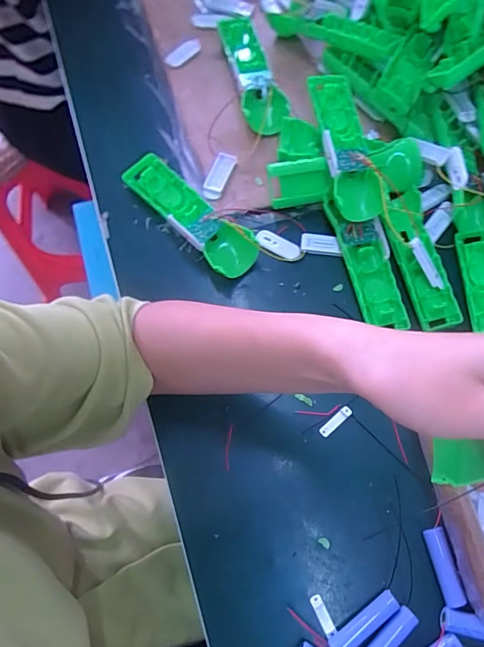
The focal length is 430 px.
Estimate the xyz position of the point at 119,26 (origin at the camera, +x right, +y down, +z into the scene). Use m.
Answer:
(-0.135, -0.341, 0.652)

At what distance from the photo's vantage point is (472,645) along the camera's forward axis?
0.939ft

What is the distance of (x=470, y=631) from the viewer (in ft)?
0.926

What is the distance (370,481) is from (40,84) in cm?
77.8

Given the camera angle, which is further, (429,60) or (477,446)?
(429,60)

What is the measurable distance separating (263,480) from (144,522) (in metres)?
0.171

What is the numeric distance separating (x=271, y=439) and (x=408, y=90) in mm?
405

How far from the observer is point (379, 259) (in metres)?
0.446

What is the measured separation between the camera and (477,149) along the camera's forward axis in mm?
489

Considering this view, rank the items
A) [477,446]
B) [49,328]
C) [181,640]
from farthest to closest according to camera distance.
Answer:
1. [181,640]
2. [49,328]
3. [477,446]

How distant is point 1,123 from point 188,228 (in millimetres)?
632

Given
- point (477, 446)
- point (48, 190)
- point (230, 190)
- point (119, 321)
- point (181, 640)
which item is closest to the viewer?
point (477, 446)

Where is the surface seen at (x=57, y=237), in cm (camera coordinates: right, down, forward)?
(-54.0, -21.9, 152.9)

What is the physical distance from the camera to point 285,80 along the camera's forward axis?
2.028ft

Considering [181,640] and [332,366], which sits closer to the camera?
[332,366]

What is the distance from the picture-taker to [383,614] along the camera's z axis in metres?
0.302

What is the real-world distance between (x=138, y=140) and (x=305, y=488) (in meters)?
0.430

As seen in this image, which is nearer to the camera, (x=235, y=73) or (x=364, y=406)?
(x=364, y=406)

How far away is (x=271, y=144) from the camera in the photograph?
55.0 cm

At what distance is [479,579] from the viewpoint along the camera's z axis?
0.258m

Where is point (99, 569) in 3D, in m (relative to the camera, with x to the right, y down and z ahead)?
(-0.141, 0.252, 0.418)

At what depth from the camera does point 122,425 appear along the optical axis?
0.393m

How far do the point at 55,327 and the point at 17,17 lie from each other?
0.625m
